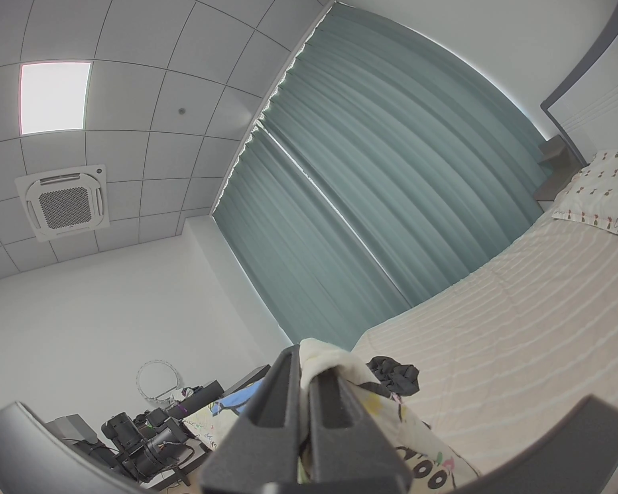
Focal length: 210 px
* **3D dist the surface at (230,354) to the surface at (138,290):** 1.5 metres
* **the surface at (431,399) vs the surface at (163,244) closest:** the surface at (431,399)
* **nearer item, the surface at (193,154) vs the surface at (200,307):** the surface at (193,154)
* **sensor-to-surface at (235,173) distance:** 2.6 metres
* **camera-to-surface at (230,354) distance:** 2.4 metres
* **dist the surface at (235,173) to the surface at (193,154):** 0.7 metres
* **measured depth of the surface at (138,290):** 2.1 metres
